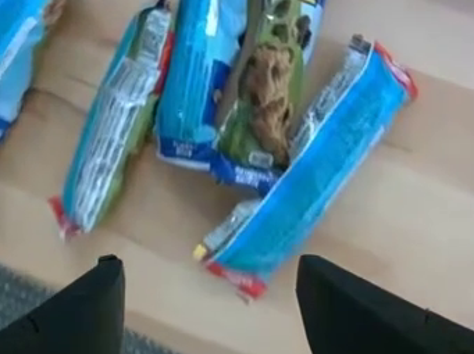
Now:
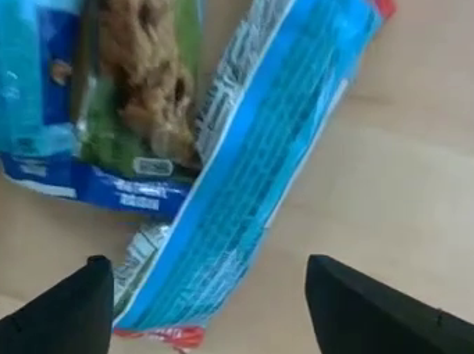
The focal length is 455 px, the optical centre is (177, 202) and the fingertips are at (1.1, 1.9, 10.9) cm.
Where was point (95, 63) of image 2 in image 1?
[240, 93]
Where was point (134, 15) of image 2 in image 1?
[269, 70]
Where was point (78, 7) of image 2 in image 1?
[231, 63]
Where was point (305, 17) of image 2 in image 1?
[364, 87]
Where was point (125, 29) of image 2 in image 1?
[263, 77]
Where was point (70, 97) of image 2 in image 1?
[217, 111]
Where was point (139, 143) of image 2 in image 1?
[256, 142]
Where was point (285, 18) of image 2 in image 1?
[352, 86]
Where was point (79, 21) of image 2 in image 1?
[230, 71]
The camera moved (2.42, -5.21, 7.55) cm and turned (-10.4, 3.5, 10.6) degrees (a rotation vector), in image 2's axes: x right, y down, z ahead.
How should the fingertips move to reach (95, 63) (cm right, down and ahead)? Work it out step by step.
Same point in image 1: (240, 93)
Lens distortion: small
Corrected for the turn = (240, 93) rotated by (10.4, -3.5, -10.6) degrees = (185, -6)
Disparity in x = 185 - 95 = 90 px
Pixels from centre = 185 - 177 = 8 px
Depth = (focal length · move right - pixels from centre · move ahead) / disparity = (455 · 2.42 - 8 · 7.55) / 90 = (1101.1 - 60.4) / 90 = 1040.7 / 90 = 11.6 cm
Right of the camera = (x - centre x) · depth / focal length = (95 - 177) · 11.6 / 455 = -2.1 cm
Down from the camera = (y - centre y) · depth / focal length = (63 - 202) · 11.6 / 455 = -3.5 cm
From the fingertips = (right, down, depth) - fingertips = (-2.1, -3.5, 11.6) - (1.1, 1.9, 10.9) = (-3.2, -5.4, 0.7) cm
Would the fingertips close on that exact spot? no
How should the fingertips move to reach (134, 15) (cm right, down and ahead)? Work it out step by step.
Same point in image 1: (269, 70)
Lens distortion: small
Corrected for the turn = (269, 70) rotated by (10.4, -3.5, -10.6) degrees = (211, -37)
Disparity in x = 211 - 134 = 77 px
Pixels from centre = 211 - 177 = 34 px
Depth = (focal length · move right - pixels from centre · move ahead) / disparity = (455 · 2.42 - 34 · 7.55) / 77 = (1101.1 - 256.7) / 77 = 844.4 / 77 = 11.0 cm
Right of the camera = (x - centre x) · depth / focal length = (134 - 177) · 11.0 / 455 = -1.0 cm
Down from the camera = (y - centre y) · depth / focal length = (15 - 202) · 11.0 / 455 = -4.5 cm
From the fingertips = (right, down, depth) - fingertips = (-1.0, -4.5, 11.0) - (1.1, 1.9, 10.9) = (-2.1, -6.4, 0.1) cm
Would the fingertips close on that exact spot? no
